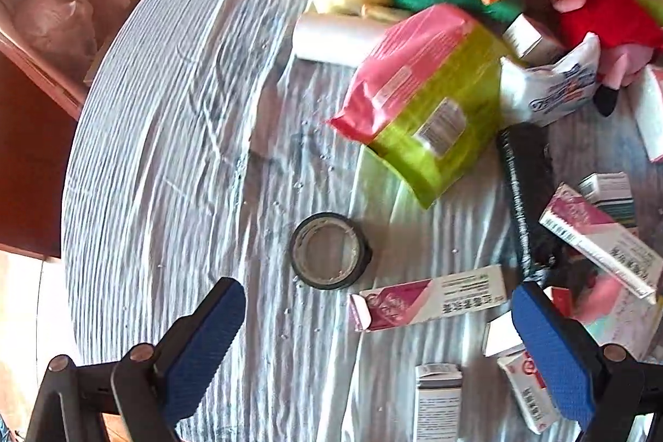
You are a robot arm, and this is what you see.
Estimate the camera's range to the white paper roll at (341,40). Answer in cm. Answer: 26.3
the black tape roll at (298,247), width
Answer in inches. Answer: 2.2
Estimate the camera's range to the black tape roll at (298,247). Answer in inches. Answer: 9.4
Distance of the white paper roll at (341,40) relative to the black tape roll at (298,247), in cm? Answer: 17.1
